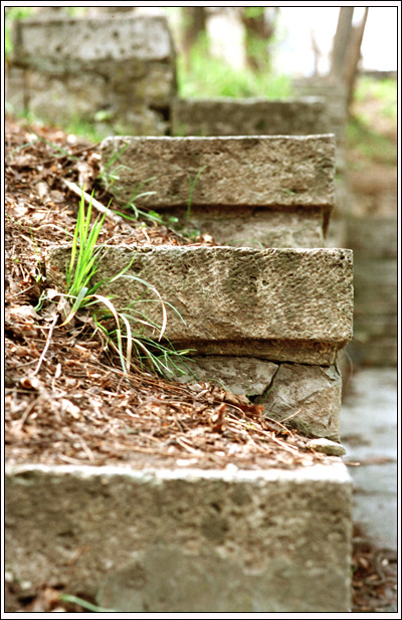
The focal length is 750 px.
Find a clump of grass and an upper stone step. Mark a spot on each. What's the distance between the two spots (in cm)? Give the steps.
Clump of grass: pixel (105, 306), depth ≈ 120.2 cm
Upper stone step: pixel (236, 297), depth ≈ 120.1 cm
Difference across the image ≈ 21.0 cm
Depth difference = 120.2 - 120.1 = 0.1 cm
Distance = √(difference across the image² + depth difference²) = √(21.0² + 0.1²) = 21.0 cm
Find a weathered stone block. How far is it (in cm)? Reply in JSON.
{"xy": [183, 536], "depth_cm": 94.2}
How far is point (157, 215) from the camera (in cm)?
148.8
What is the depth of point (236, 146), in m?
1.487
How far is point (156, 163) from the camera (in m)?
1.490
